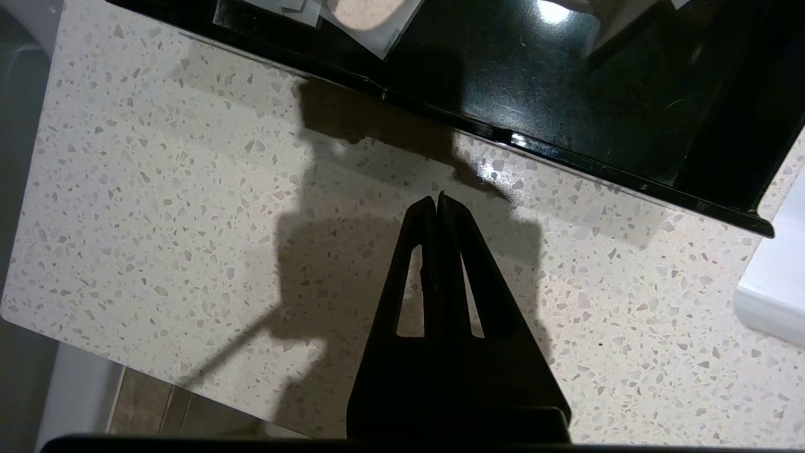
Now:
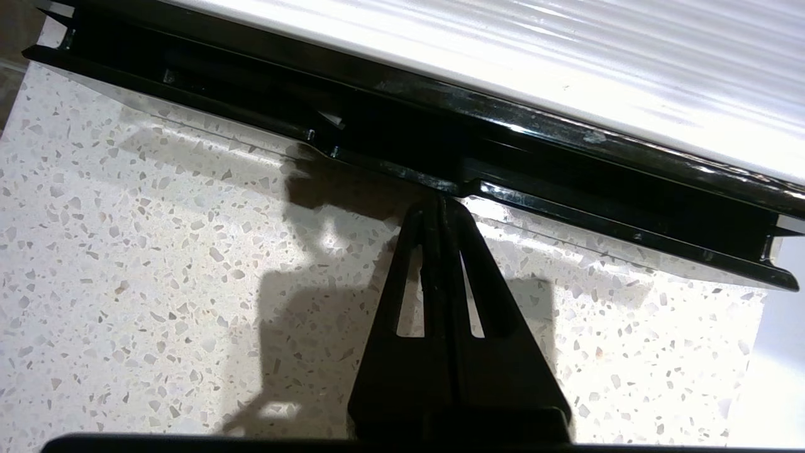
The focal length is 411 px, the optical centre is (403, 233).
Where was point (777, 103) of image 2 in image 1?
out of view
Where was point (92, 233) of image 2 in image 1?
out of view
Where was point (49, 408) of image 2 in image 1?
[182, 86]
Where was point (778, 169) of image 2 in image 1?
out of view
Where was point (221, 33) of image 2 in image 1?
out of view
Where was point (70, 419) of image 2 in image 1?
[201, 97]
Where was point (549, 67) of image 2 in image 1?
out of view
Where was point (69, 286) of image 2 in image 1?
out of view
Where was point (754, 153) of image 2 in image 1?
out of view
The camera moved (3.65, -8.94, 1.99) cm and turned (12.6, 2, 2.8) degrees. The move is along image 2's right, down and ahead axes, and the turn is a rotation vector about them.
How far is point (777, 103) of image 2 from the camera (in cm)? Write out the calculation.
Match in image 1: out of view, so can't triangulate
Depth ≈ 9.6 cm
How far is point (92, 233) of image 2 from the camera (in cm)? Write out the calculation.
Match in image 1: out of view, so can't triangulate
Depth ≈ 16.7 cm
